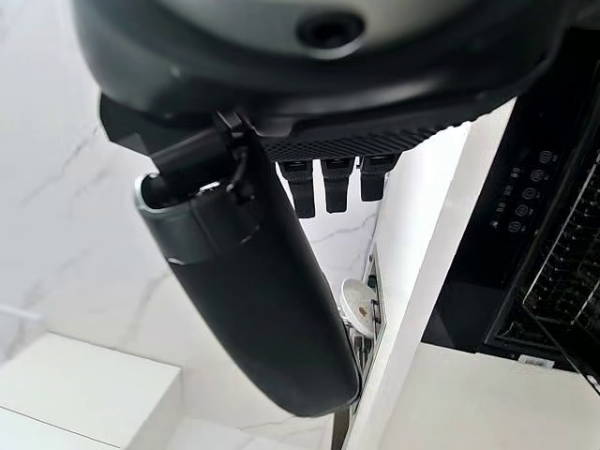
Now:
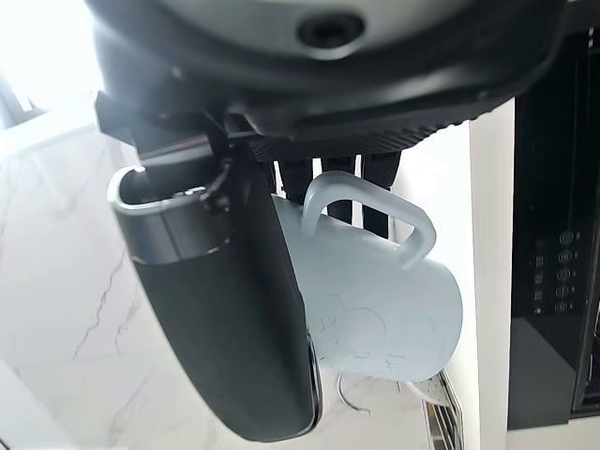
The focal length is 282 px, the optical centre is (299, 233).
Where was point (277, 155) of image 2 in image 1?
on the gripper
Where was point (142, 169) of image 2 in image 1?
on the gripper
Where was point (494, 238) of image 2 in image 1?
[491, 118]
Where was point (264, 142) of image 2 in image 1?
on the gripper
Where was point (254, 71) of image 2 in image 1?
on the gripper
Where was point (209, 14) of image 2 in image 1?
on the gripper
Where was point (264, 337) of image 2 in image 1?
on the gripper
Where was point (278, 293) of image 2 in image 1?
on the gripper
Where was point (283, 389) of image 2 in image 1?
on the gripper
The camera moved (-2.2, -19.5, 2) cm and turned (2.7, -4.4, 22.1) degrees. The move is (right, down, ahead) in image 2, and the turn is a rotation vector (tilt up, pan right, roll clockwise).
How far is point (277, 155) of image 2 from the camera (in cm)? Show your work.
In image 1: it moves with the camera, so can't triangulate
Estimated depth: about 9.1 cm
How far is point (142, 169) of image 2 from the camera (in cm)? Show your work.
In image 1: it moves with the camera, so can't triangulate
Estimated depth: about 6.2 cm
